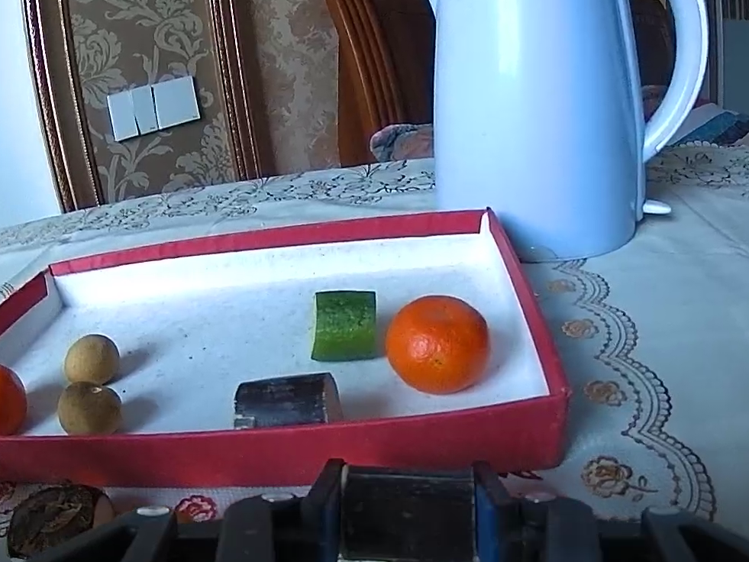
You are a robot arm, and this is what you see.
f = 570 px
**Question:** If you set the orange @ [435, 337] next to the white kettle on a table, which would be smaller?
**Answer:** The orange.

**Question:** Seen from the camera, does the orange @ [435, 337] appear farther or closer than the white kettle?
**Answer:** Closer.

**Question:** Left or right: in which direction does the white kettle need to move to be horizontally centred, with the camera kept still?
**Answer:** Left.

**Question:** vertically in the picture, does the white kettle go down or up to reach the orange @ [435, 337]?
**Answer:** Down.

